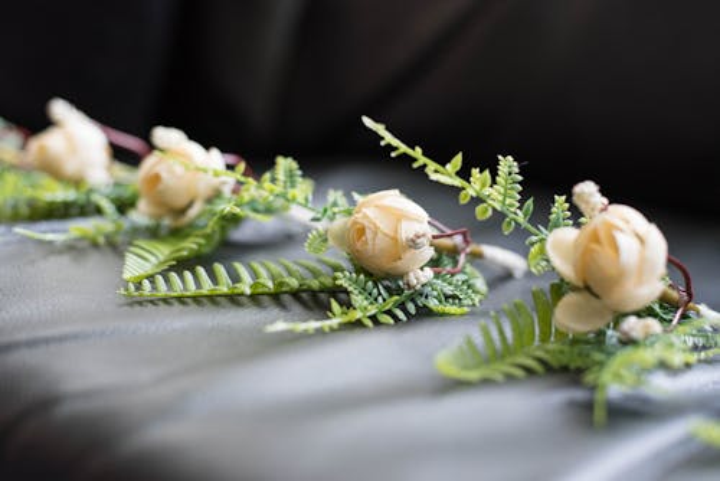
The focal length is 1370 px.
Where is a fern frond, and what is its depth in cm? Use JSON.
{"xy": [239, 281], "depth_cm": 41.5}
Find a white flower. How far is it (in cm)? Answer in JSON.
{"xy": [606, 267], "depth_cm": 34.9}
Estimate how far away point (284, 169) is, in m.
0.416
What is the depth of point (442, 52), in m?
0.590
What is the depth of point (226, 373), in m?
0.346
